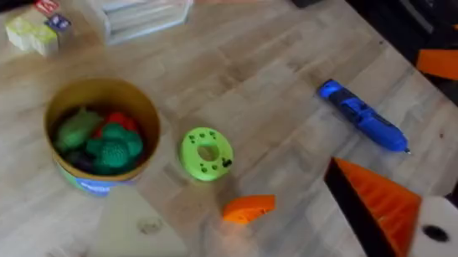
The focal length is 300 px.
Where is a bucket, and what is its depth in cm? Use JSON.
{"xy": [109, 95], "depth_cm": 41.5}
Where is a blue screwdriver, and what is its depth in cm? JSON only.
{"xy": [378, 129], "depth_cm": 61.4}
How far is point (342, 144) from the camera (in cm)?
61.5
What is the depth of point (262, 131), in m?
0.566
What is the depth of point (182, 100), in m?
0.542
